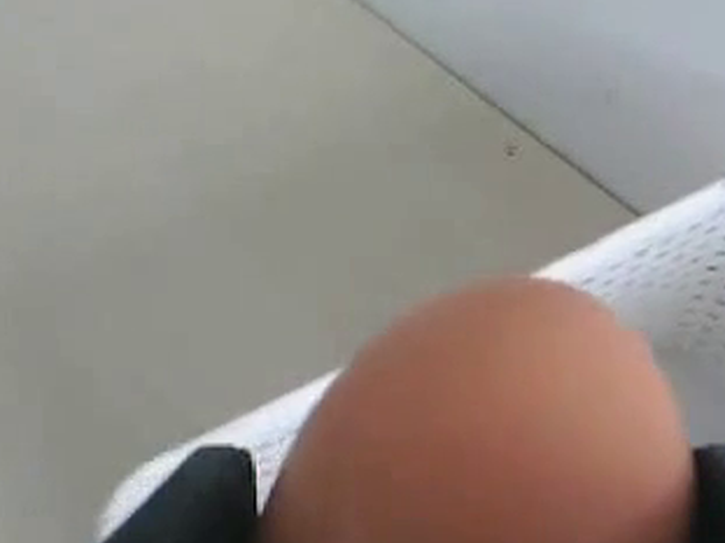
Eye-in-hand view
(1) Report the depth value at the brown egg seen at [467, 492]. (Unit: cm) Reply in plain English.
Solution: Relative to the camera, the brown egg seen at [467, 492] sits at a depth of 9.5 cm.
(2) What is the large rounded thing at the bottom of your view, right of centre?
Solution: A brown egg
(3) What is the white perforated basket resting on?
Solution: A plain greyish surface
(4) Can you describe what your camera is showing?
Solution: A brown egg is held between my dark gripper fingers, with a white perforated basket behind it on a plain greyish surface.
